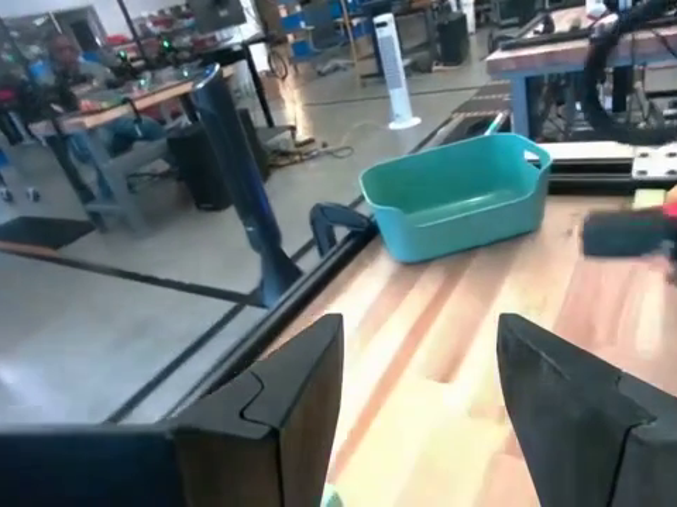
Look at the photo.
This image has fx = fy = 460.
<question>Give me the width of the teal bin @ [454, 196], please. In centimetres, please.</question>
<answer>Approximately 18.5 centimetres.</answer>
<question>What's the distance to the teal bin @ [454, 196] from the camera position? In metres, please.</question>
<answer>Approximately 0.602 metres.</answer>
